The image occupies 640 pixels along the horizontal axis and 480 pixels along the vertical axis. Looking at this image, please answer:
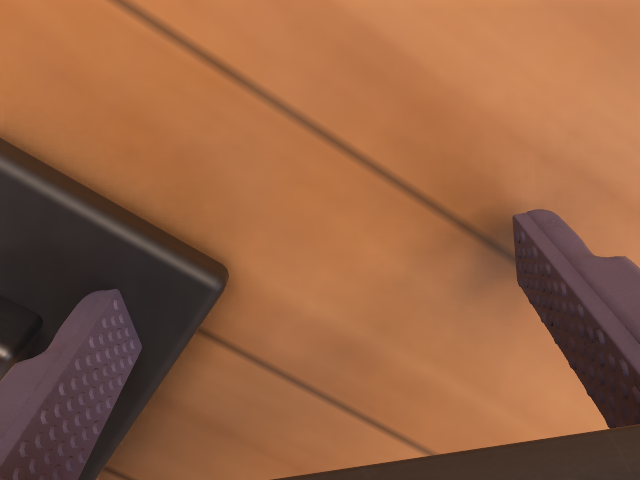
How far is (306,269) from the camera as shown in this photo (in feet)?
0.536

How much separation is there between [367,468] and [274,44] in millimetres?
105

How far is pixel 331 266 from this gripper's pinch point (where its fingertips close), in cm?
1.2

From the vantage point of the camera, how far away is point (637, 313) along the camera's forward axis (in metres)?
0.097

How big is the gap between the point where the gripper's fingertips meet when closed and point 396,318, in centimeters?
3.2

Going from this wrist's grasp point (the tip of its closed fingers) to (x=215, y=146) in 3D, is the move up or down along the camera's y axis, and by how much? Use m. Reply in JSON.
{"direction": "up", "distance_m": 0.036}

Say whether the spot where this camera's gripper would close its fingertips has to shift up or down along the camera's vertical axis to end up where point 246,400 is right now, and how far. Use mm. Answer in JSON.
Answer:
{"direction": "down", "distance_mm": 40}

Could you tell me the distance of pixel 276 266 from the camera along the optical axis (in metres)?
0.163

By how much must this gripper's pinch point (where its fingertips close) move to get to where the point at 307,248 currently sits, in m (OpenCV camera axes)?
(-0.003, -0.009, 0.008)

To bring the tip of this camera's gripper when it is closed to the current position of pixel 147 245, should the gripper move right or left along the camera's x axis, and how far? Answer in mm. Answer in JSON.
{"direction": "left", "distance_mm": 44}

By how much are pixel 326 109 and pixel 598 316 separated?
0.080 metres

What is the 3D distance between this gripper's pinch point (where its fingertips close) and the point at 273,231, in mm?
20

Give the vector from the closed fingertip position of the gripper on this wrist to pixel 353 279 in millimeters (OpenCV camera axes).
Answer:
(11, 0, 12)

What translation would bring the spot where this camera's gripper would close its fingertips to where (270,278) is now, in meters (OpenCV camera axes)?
(-0.013, -0.001, 0.013)

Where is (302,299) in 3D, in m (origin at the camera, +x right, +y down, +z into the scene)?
(-0.005, 0.017, 0.168)

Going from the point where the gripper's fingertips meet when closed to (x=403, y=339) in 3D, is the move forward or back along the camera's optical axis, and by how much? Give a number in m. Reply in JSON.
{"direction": "forward", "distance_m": 0.021}

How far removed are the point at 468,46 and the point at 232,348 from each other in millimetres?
108

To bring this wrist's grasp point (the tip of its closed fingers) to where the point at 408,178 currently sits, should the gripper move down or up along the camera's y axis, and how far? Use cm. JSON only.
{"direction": "up", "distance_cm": 2.8}

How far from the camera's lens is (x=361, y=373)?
0.586 feet

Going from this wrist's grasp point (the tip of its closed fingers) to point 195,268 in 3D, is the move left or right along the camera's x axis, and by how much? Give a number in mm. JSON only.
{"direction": "left", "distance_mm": 32}
